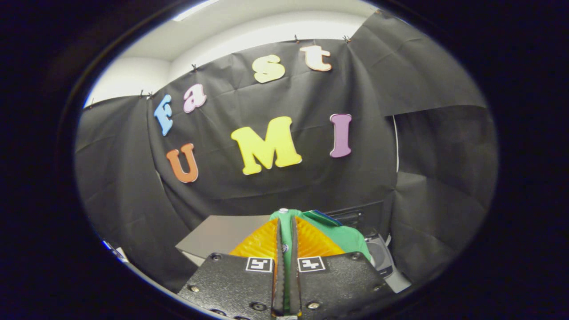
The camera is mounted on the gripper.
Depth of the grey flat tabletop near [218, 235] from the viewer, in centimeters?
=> 44.0 cm
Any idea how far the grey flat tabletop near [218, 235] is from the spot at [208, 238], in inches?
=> 1.7 in
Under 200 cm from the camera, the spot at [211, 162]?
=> Yes
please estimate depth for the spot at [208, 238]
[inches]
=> 16.3 in
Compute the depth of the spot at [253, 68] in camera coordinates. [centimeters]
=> 64.4 cm
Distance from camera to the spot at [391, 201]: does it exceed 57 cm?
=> Yes
